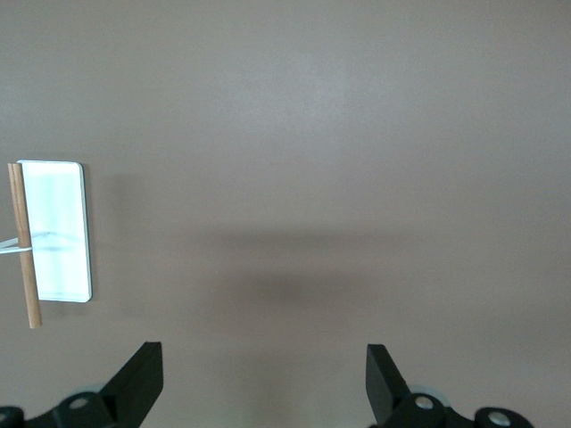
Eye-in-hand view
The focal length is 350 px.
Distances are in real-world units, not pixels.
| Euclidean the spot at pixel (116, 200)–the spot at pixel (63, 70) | 21.3 centimeters |
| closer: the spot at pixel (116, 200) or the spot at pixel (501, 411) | The spot at pixel (501, 411) |
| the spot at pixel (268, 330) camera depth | 59.9 centimeters |
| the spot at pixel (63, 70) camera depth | 53.4 centimeters |
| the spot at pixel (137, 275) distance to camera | 59.3 centimeters |
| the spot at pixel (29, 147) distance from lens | 56.0 centimeters |
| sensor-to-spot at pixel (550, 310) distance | 56.4 centimeters |
